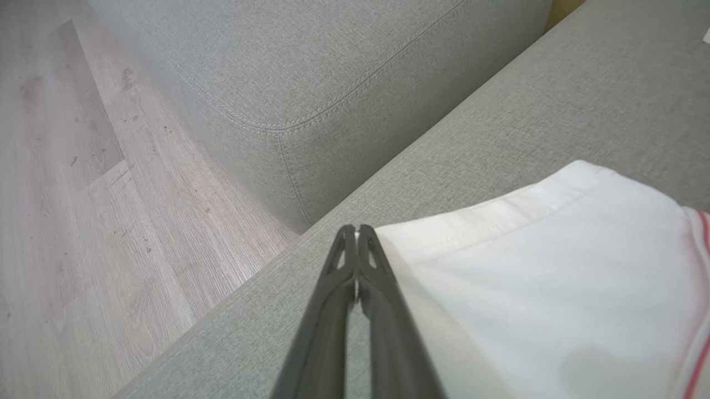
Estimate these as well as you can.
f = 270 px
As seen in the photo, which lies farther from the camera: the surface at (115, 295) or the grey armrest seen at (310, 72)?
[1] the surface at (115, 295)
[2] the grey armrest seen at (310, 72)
[1]

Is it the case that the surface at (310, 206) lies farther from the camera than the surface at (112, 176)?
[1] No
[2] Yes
[1]

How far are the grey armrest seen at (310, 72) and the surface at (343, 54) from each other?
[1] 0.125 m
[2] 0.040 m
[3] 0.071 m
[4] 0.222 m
[2]

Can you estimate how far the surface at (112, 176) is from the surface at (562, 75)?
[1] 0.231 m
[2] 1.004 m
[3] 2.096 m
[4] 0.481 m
[2]

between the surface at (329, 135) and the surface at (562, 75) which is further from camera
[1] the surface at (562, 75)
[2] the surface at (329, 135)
[2]

